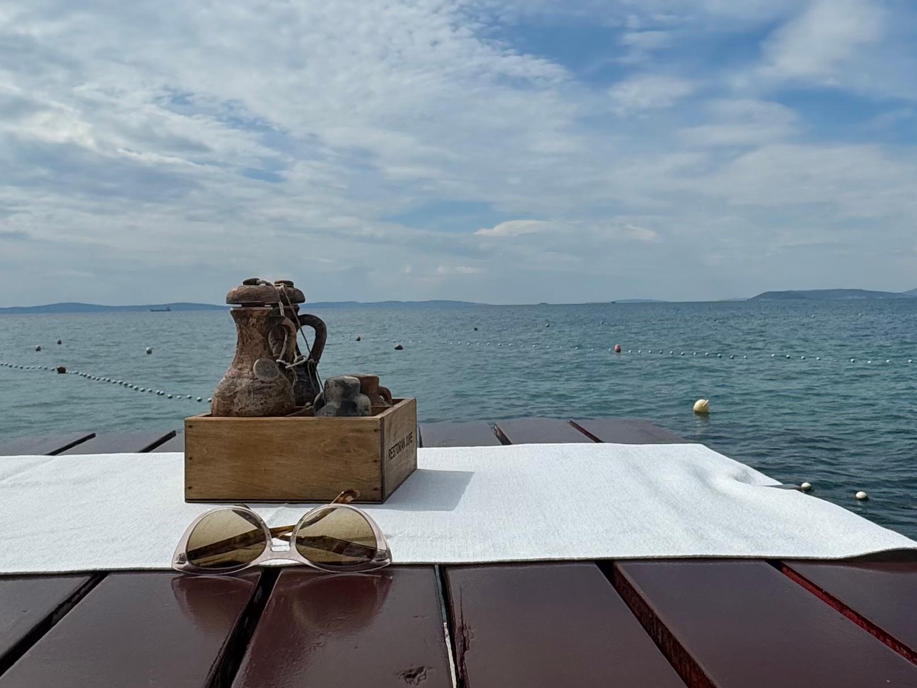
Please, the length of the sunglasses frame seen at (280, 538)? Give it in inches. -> around 5.5in
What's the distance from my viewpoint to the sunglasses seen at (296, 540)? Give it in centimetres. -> around 75.6cm
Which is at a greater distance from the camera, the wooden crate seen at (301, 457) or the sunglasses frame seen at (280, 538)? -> the wooden crate
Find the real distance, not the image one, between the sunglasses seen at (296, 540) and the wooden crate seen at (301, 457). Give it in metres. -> around 0.185m
